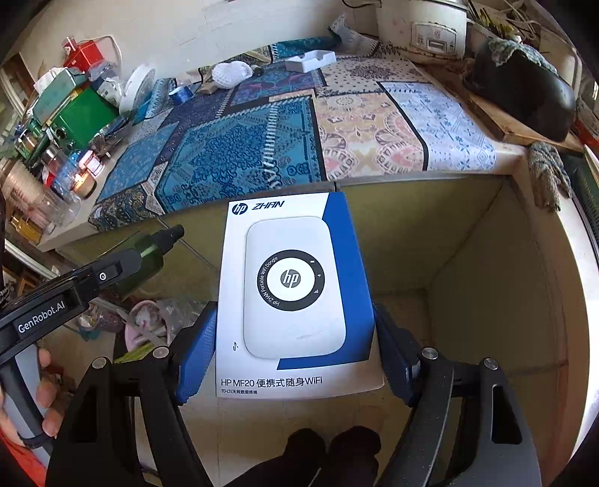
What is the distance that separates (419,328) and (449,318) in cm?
20.8

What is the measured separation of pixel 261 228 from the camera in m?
0.12

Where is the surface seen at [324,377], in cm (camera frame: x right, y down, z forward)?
(1.3, 5.3, 8.4)

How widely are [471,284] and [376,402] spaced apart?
1.915 ft

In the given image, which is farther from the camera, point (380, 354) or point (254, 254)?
point (254, 254)

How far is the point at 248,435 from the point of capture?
2.359 ft

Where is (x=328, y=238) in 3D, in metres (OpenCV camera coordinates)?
(0.018, -0.005, 0.118)

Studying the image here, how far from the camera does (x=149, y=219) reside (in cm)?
37.7

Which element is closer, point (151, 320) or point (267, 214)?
point (267, 214)

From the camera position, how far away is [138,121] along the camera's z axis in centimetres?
54.4

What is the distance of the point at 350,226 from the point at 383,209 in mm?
282

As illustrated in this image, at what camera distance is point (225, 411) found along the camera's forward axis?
787mm

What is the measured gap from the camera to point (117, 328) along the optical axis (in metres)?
1.03

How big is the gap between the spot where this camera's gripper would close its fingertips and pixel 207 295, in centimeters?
82.9

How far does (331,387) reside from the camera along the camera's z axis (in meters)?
0.08

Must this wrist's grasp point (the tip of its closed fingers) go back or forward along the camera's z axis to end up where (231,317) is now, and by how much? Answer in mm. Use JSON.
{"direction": "back", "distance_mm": 29}

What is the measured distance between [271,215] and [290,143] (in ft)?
0.62

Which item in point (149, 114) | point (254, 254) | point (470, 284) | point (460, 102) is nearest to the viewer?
point (254, 254)

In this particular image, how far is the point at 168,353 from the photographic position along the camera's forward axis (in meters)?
0.07

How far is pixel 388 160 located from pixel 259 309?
0.24m

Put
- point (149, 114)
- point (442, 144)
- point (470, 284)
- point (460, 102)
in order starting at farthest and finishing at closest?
point (149, 114), point (470, 284), point (460, 102), point (442, 144)

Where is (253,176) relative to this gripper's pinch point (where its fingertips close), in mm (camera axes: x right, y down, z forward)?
(-51, -127, 150)

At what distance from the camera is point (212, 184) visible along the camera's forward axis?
0.949ft

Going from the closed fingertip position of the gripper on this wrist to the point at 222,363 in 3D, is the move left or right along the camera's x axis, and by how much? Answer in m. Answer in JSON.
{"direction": "left", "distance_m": 0.032}

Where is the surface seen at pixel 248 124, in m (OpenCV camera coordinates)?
(-0.072, -0.200, 0.330)

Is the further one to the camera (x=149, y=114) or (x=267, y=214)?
(x=149, y=114)

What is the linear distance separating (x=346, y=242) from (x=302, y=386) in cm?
7.2
